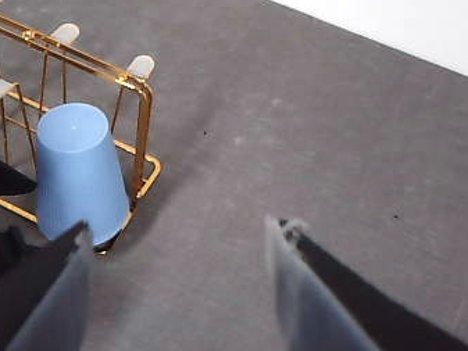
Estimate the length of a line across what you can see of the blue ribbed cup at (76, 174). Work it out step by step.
Physical span: about 7.2 cm
Edges: (38, 174), (121, 174)
Apparent span = 121 - 38 = 83 px
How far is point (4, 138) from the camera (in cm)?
64.4
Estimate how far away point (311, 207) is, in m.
0.658
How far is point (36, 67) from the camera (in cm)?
73.0
